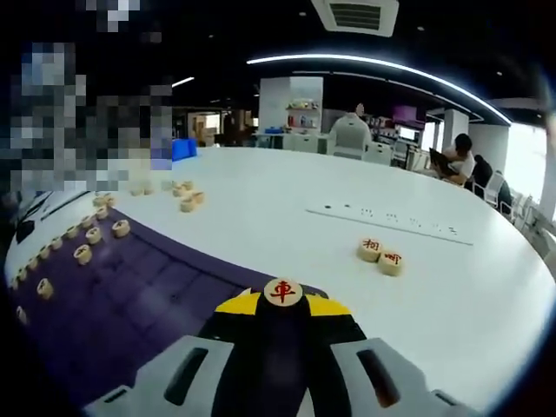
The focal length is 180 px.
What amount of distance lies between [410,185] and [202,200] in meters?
0.534

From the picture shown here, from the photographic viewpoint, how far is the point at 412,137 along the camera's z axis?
7.188ft

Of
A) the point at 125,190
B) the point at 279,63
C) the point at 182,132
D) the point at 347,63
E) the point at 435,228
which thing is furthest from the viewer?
the point at 182,132

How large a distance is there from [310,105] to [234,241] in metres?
3.832

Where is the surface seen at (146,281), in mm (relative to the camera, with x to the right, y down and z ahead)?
(-119, 62, 119)

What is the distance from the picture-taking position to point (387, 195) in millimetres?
339

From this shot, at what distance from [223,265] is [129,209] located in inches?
9.25

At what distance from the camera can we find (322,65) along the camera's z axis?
3.460m

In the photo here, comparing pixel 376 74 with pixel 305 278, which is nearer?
pixel 305 278

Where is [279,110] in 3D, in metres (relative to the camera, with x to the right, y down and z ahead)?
(-0.077, -2.779, 4.607)

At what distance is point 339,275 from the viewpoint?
146 millimetres

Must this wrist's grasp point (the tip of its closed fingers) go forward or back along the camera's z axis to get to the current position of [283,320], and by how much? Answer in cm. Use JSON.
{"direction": "back", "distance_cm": 2.6}

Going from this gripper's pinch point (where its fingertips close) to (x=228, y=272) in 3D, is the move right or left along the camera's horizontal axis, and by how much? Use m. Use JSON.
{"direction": "left", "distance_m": 0.056}

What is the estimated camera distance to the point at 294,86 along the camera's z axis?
332.0 cm

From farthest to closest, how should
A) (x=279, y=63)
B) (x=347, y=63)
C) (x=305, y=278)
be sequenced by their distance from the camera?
(x=279, y=63), (x=347, y=63), (x=305, y=278)

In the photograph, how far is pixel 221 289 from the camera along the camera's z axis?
126 mm

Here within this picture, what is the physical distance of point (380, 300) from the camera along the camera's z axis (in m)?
0.118

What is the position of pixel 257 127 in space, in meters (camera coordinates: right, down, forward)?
(-0.715, -2.415, 4.946)

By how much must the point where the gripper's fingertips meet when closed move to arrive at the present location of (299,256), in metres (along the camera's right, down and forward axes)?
(0.005, -0.011, 0.042)

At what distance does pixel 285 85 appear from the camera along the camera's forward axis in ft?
14.123

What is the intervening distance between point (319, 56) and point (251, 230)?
4.087 m

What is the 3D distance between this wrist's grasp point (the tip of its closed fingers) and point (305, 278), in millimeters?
18

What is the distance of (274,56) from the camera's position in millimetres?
2897

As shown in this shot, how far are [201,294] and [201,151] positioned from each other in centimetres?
87.5

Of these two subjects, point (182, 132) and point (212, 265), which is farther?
point (182, 132)

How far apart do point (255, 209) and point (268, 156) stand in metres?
0.456

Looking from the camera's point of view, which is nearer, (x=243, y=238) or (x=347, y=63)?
(x=243, y=238)
